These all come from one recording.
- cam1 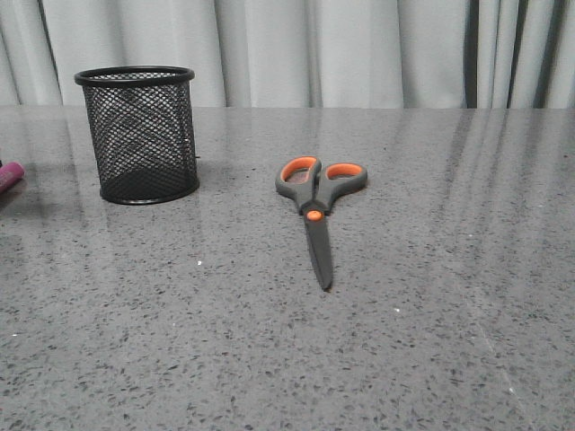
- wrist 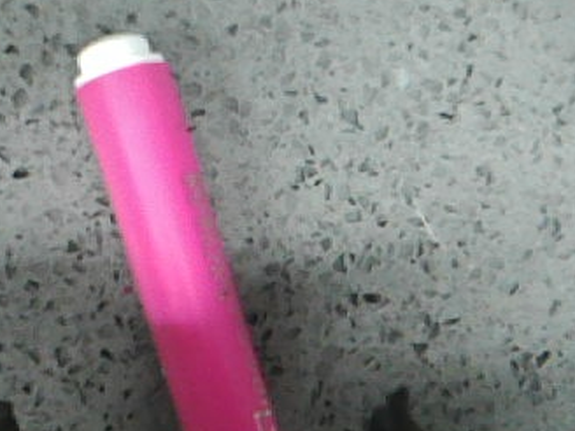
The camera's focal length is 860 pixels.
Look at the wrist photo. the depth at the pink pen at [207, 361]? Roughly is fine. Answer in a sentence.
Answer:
I'd say 13 centimeters.
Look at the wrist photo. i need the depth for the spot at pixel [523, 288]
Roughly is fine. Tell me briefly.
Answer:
Somewhere near 16 centimeters.
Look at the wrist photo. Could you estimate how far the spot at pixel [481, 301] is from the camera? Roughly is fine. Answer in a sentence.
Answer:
I'd estimate 16 centimeters.
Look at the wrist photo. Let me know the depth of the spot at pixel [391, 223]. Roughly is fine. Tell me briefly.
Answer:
Somewhere near 16 centimeters.
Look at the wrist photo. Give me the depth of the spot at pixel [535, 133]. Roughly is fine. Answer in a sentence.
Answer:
It's roughly 16 centimeters from the lens.
